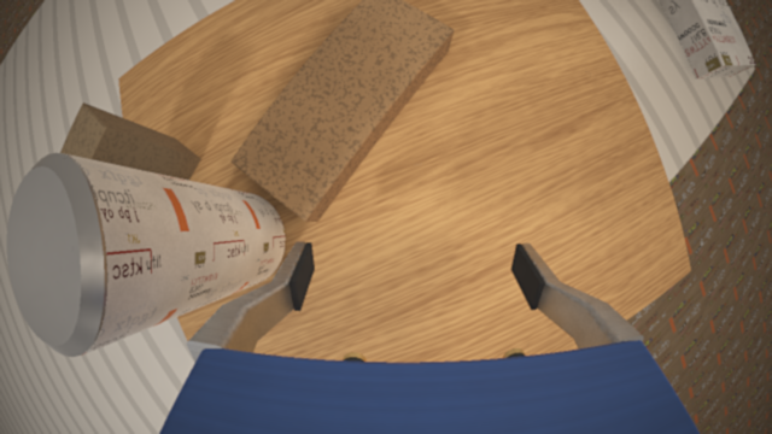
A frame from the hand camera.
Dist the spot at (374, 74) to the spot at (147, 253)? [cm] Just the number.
13

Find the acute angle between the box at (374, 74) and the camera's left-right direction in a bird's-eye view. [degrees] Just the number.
54

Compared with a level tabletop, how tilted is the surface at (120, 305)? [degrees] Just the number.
90

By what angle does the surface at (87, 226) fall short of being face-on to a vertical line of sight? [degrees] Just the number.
45

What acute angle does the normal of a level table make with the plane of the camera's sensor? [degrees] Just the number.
88

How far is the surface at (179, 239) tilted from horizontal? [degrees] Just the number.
90

